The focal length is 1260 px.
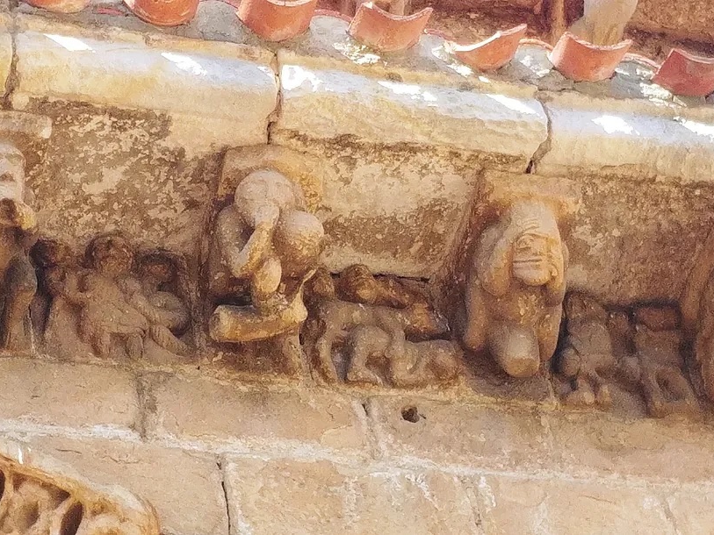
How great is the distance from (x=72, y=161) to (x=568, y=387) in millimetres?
1612

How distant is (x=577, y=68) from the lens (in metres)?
3.79

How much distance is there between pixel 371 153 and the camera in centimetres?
361

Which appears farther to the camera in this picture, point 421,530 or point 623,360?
point 623,360

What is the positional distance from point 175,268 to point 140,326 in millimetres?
253

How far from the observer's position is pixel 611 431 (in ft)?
12.4

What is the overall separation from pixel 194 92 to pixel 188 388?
0.81 m

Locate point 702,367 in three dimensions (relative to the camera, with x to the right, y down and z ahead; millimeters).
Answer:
(1062, 307, 3898)

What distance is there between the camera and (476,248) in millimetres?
3768

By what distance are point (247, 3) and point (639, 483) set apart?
1.78 meters

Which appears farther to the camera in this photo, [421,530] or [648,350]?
[648,350]

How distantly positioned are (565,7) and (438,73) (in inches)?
43.7

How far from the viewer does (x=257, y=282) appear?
3357 mm

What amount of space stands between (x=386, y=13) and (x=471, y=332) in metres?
0.97

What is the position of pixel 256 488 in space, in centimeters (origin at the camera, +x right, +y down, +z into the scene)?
(-26, 57, 326)

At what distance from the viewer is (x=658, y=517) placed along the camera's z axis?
11.7 ft

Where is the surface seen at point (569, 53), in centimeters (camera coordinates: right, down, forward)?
(63, -64, 378)

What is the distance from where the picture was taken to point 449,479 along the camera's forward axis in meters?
3.48

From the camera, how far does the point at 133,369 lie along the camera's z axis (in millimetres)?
3472

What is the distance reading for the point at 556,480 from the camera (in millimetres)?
3598
